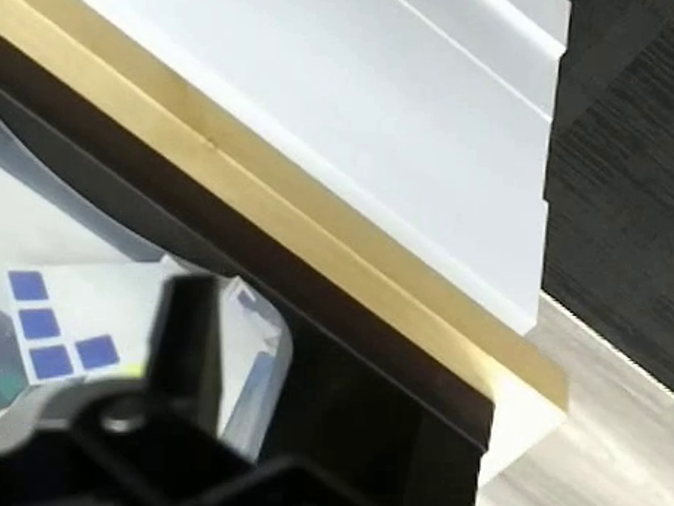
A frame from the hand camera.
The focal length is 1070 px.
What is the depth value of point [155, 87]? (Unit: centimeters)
About 51.4cm.
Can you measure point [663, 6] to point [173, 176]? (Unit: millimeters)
About 965mm.
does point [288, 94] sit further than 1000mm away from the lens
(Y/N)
N.
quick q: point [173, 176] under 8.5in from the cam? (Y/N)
N.
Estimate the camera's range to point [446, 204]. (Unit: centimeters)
About 61.0cm.
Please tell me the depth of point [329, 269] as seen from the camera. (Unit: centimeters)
About 52.6cm.
